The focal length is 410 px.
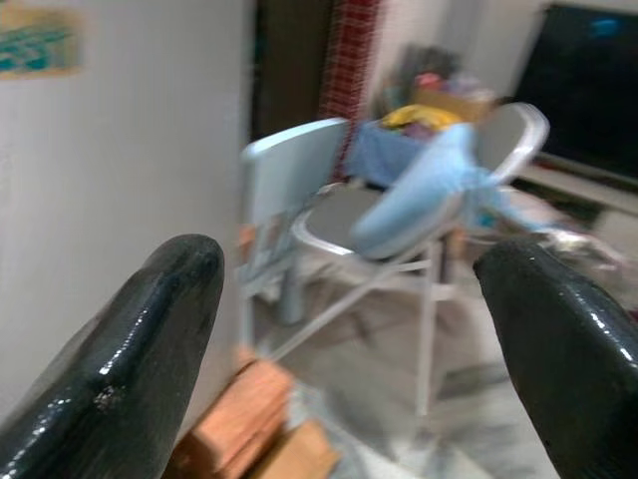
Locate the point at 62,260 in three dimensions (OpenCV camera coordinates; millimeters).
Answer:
(-236, 25, 366)

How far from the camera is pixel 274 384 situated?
32.56 inches

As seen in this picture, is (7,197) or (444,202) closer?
(7,197)

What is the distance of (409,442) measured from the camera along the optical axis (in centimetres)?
95.2

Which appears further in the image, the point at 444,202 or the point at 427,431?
the point at 427,431

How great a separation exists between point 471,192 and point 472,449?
2.103 ft

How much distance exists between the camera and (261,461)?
83.5 centimetres

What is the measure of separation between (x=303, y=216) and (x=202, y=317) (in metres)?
0.892

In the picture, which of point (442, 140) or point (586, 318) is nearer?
point (586, 318)

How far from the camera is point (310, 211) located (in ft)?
3.300

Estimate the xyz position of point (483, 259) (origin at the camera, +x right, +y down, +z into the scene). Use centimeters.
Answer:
(4.3, 0.7, 10.5)

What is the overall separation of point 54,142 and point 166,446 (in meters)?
0.333

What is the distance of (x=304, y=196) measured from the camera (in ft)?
3.152

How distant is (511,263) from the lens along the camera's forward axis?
89mm

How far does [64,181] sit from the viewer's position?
344 mm

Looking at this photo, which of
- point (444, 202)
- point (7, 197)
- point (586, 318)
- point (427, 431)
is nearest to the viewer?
point (586, 318)

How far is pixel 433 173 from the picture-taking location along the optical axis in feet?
2.527

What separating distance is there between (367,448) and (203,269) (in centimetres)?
98.0

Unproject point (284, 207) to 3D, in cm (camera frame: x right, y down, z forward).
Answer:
(-8.1, -6.0, 90.2)

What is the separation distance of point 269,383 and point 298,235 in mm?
324

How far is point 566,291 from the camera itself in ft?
0.238

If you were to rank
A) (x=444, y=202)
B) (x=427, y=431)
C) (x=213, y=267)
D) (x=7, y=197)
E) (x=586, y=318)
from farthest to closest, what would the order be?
(x=427, y=431), (x=444, y=202), (x=7, y=197), (x=213, y=267), (x=586, y=318)

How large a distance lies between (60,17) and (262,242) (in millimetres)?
644
